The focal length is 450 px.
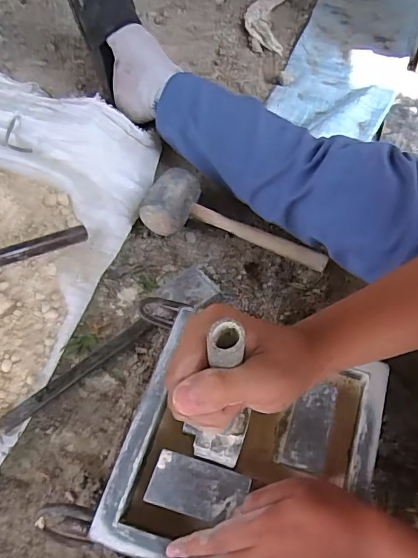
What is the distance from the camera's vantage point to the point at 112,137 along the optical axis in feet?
2.534

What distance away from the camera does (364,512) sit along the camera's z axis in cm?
35.7

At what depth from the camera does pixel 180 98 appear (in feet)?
2.365

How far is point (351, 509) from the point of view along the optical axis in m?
0.361

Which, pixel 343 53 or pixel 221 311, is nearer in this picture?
pixel 221 311

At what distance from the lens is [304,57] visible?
0.907 metres

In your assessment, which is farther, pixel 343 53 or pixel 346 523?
pixel 343 53

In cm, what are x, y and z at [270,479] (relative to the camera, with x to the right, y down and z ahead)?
(6.4, 20.5, 44.8)

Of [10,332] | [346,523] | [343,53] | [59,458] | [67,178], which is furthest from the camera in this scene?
[343,53]

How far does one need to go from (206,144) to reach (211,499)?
50.8 cm

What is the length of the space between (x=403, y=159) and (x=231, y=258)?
0.967ft

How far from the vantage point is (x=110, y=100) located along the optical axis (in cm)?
82.7

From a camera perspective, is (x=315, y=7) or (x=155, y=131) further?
(x=315, y=7)

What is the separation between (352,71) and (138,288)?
60.3cm

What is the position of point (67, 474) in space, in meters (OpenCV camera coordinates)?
(-0.165, 0.233, 0.551)

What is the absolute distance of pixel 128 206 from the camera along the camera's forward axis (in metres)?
0.731

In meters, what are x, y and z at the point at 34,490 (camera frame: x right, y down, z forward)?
(-0.201, 0.249, 0.546)

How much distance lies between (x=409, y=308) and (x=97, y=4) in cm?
69.7

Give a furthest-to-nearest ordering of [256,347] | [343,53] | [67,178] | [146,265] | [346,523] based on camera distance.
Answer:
[343,53]
[67,178]
[146,265]
[346,523]
[256,347]

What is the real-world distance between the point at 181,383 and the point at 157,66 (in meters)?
0.616

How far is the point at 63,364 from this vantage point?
0.622 meters

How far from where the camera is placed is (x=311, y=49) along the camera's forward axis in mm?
923

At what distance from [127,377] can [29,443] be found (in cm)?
13.7
